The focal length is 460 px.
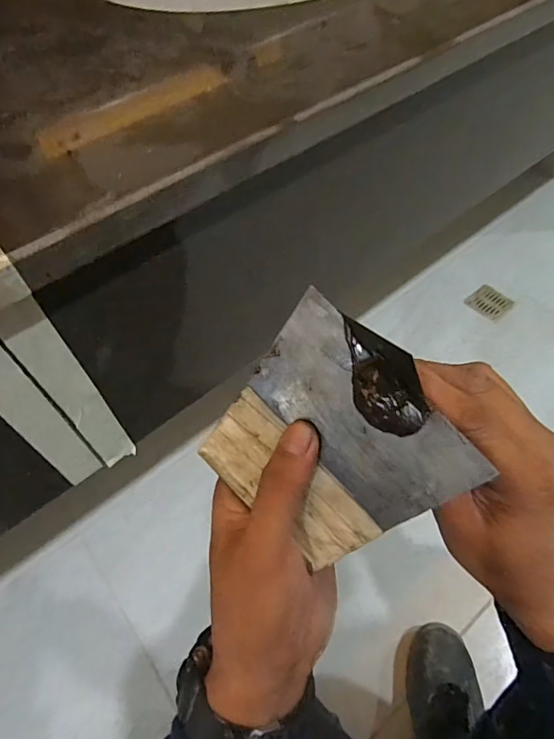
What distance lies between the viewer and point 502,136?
4.064 feet

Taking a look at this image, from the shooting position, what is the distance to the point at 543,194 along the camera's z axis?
1.318 meters

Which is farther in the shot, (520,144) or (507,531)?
(520,144)

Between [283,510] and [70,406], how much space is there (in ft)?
0.558

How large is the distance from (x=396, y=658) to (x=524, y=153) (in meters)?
1.374

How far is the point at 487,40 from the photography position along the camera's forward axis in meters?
0.312

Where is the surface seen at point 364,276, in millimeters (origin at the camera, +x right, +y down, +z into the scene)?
(225, -237, 1173)

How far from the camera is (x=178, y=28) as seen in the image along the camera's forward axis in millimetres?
338

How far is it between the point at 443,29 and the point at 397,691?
2.897ft

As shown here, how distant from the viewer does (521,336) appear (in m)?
1.132

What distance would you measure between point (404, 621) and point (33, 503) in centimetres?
73.6

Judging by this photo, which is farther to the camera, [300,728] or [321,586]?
[300,728]

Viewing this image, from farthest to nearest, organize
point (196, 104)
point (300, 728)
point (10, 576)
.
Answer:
1. point (10, 576)
2. point (300, 728)
3. point (196, 104)

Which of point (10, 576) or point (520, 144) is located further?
point (520, 144)

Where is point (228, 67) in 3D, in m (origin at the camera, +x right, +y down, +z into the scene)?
(-0.031, -0.192, 0.292)

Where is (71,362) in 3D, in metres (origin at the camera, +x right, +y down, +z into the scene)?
(-0.122, -0.004, 0.273)

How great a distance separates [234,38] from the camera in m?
0.317

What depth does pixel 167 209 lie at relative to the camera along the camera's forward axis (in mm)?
231

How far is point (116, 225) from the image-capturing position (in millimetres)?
219

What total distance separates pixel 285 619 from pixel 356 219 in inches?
41.53

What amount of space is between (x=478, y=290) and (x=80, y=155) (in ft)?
3.967

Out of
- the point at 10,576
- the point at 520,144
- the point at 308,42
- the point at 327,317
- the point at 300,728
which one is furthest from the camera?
the point at 520,144

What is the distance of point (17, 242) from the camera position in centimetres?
20.4
